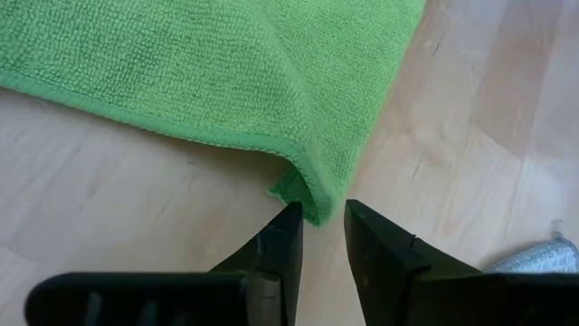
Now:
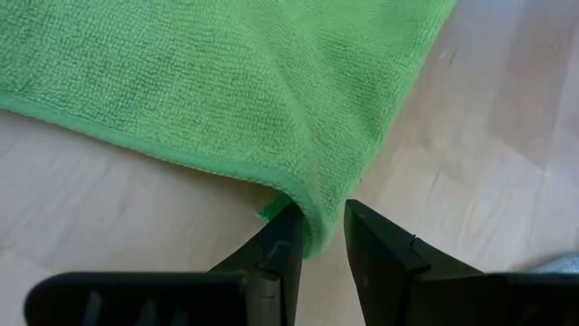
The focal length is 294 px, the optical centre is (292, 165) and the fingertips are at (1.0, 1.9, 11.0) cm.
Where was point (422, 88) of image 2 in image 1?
[405, 75]
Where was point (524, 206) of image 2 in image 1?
[502, 196]
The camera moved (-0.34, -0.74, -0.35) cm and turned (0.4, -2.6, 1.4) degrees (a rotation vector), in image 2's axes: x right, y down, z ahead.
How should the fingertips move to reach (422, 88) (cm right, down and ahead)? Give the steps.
In image 1: (405, 75)
Lens distortion: small
Without the rotation = (405, 75) rotated by (-0.4, 2.6, -1.4) degrees = (418, 73)
Disparity in y = 73 - 88 = -15 px
Pixels from centre = 73 - 165 = -92 px
Depth = (focal length * move down - pixels from centre * move ahead) / disparity = (294 * (-0.74) - (-92) * (-0.35)) / (-15) = (-217.56 - 32.2) / (-15) = -249.76 / (-15) = 16.7 cm
Right of the camera = (x - centre x) * depth / focal length = (422 - 292) * 16.7 / 294 = 7.4 cm
Down from the camera = (y - centre y) * depth / focal length = (88 - 165) * 16.7 / 294 = -4.4 cm
Offset = (right, down, depth) - fingertips = (7.4, -4.4, 16.7) - (1.0, 1.9, 11.0) = (6.4, -6.3, 5.7) cm
If I closed now, would that point be between the fingertips? no
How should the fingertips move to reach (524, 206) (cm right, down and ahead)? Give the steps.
In image 1: (502, 196)
Lens distortion: small
Without the rotation = (502, 196) rotated by (-0.4, 2.6, -1.4) degrees = (524, 194)
Disparity in y = 194 - 206 = -12 px
Pixels from centre = 194 - 165 = 29 px
Depth = (focal length * move down - pixels from centre * move ahead) / disparity = (294 * (-0.74) - 29 * (-0.35)) / (-12) = (-217.56 - (-10.15)) / (-12) = -207.41 / (-12) = 17.3 cm
Right of the camera ~ 13.9 cm
Down from the camera ~ 2.4 cm
Offset = (right, down, depth) - fingertips = (13.9, 2.4, 17.3) - (1.0, 1.9, 11.0) = (12.9, 0.5, 6.3) cm
If I closed now, would that point be between the fingertips? no
